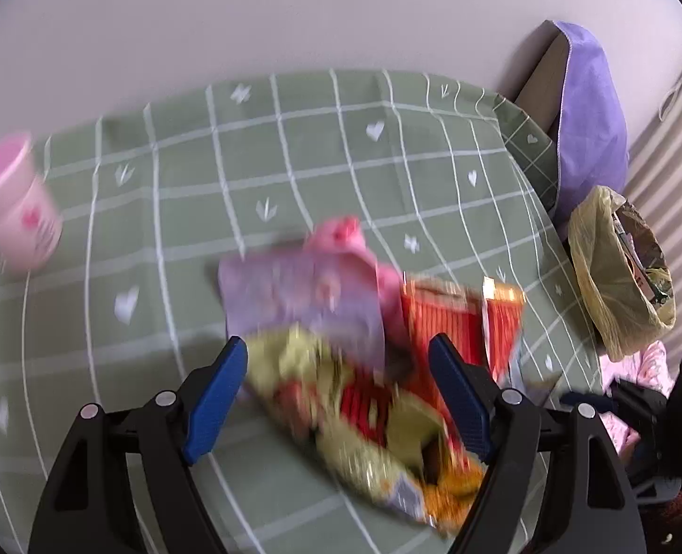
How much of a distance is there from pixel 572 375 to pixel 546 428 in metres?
0.249

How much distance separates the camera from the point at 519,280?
0.252m

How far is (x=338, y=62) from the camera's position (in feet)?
0.620

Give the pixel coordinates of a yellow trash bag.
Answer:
(617,273)

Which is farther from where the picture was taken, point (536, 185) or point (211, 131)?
point (536, 185)

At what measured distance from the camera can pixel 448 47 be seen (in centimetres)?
20.6

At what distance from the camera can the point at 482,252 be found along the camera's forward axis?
243 millimetres

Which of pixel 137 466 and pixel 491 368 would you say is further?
pixel 491 368

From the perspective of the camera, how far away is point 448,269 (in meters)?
0.214

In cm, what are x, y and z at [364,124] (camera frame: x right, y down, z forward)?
(1.9, -11.8, 20.2)

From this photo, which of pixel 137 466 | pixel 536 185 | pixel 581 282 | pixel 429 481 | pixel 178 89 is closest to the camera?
pixel 137 466

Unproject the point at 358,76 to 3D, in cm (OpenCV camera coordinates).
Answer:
(1.5, -15.9, 19.1)

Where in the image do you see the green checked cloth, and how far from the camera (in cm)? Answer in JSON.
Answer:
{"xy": [198, 165], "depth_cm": 16.9}

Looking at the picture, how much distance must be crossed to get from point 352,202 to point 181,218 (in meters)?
0.118

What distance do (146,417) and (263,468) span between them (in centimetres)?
6.3

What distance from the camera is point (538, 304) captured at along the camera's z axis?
24.8 cm

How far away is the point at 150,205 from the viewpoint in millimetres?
144

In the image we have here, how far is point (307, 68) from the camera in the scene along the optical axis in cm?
18.3

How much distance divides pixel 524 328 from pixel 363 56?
0.901 feet
